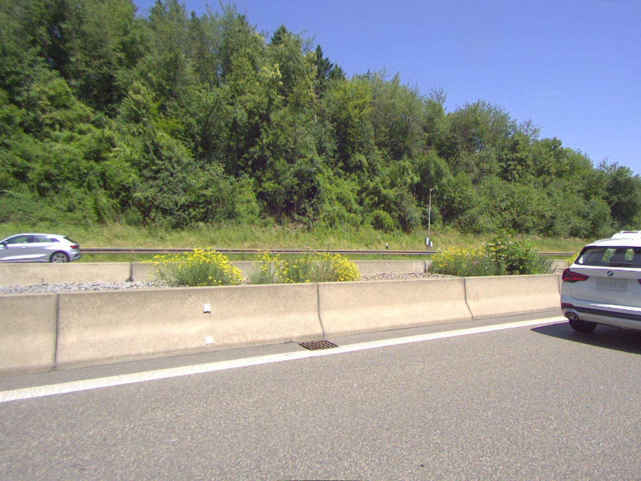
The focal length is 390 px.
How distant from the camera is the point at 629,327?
5076 millimetres

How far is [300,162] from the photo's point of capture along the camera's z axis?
1505 inches

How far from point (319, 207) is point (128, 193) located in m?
15.7

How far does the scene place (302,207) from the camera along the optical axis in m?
40.7

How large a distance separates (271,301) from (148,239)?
2252 centimetres

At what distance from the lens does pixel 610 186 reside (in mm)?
74461

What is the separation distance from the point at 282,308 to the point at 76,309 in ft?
8.81

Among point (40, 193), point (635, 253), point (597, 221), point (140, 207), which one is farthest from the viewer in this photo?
point (597, 221)

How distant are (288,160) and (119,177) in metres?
16.3

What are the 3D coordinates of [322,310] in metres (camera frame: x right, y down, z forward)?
(0.04, 1.08, 6.40)

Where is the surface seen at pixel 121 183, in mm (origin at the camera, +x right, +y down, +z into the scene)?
(-15047, -4133, 30049)

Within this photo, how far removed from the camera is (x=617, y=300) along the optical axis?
5.25m

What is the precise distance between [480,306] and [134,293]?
6.59 metres

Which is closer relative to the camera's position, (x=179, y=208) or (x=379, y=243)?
(x=179, y=208)

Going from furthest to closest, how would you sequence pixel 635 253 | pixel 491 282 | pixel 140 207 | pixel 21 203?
1. pixel 140 207
2. pixel 21 203
3. pixel 491 282
4. pixel 635 253

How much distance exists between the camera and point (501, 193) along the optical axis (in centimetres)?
5087

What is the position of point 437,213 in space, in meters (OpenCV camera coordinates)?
(12.61, -2.75, 42.62)

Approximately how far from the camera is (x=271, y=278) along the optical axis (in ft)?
23.6

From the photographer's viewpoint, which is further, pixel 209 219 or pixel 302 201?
pixel 302 201

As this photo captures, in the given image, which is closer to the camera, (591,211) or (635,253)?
(635,253)

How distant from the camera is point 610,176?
7497cm

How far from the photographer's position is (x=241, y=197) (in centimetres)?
3534

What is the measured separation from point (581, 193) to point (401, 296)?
8441 centimetres
